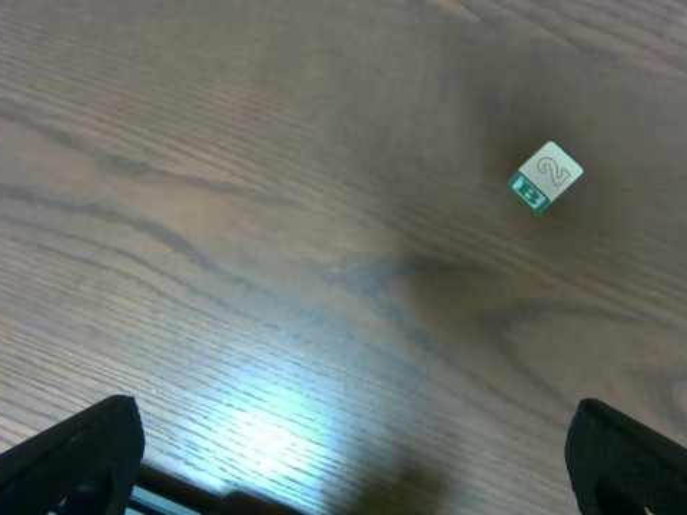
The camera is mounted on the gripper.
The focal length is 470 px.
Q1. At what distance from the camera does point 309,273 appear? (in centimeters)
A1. 32.4 centimeters

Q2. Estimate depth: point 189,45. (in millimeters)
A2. 363 millimeters

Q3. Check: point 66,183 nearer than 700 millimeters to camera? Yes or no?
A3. yes

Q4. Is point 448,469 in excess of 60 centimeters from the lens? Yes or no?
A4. no

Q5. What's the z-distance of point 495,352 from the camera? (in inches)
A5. 12.0 inches

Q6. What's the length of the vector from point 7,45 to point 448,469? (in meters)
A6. 0.464 meters

